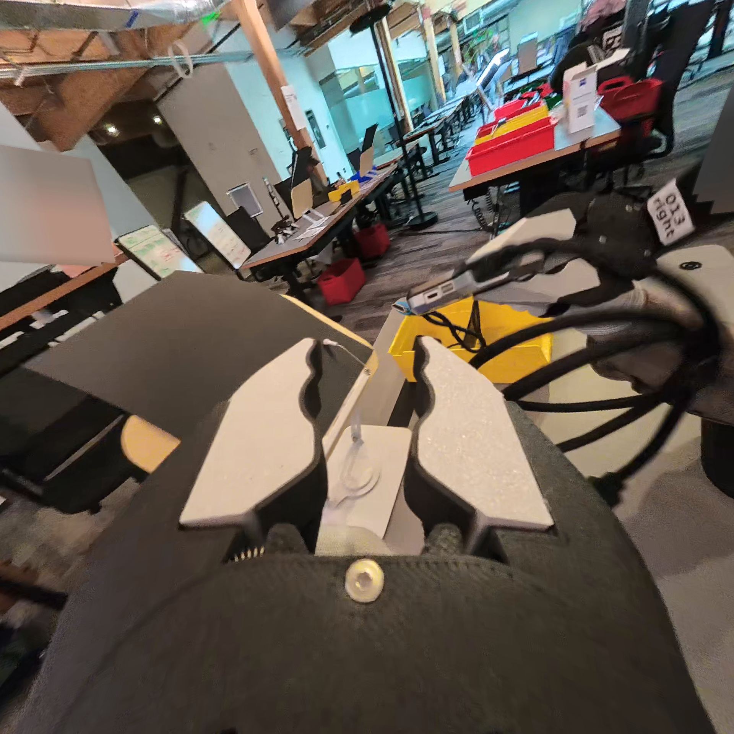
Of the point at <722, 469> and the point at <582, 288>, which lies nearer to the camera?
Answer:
Of the point at <722, 469> and the point at <582, 288>, nearest the camera position is the point at <582, 288>.
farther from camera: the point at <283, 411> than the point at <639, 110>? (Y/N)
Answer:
N
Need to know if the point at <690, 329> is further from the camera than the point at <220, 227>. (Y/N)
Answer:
N
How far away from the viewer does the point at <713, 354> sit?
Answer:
In this image, the depth of the point at <713, 354> is roughly 23.5cm.
